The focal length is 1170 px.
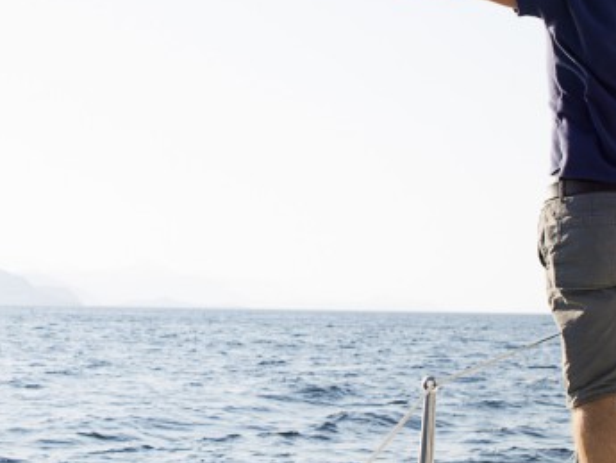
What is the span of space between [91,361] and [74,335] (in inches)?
775

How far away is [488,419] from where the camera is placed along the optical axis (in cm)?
1290

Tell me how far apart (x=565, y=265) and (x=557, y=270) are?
0.02m

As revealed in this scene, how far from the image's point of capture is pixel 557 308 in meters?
2.62

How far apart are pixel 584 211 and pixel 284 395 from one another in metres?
15.6

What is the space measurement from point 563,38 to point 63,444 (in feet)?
34.0

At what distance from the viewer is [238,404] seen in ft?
54.7

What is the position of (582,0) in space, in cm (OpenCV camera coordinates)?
(56, -48, 248)

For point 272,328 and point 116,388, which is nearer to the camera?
point 116,388

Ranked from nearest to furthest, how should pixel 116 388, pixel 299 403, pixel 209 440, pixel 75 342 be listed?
pixel 209 440 → pixel 299 403 → pixel 116 388 → pixel 75 342

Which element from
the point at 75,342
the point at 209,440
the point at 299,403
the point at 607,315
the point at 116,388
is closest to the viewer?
the point at 607,315

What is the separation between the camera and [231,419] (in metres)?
14.6

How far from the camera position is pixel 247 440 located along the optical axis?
12.3 meters

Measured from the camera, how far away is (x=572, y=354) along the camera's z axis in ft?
8.42

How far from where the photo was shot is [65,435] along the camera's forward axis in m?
12.9

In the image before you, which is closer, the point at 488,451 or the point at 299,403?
the point at 488,451

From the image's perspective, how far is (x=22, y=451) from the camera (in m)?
11.5

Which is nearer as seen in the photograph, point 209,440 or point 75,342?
point 209,440

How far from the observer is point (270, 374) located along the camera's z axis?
2350cm

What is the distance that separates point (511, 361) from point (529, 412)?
12303 mm

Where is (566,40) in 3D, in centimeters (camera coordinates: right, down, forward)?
(54, -40, 253)

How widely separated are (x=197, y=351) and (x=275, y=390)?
15512 millimetres

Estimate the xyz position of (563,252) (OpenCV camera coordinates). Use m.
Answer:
(0.54, 0.05, 2.58)
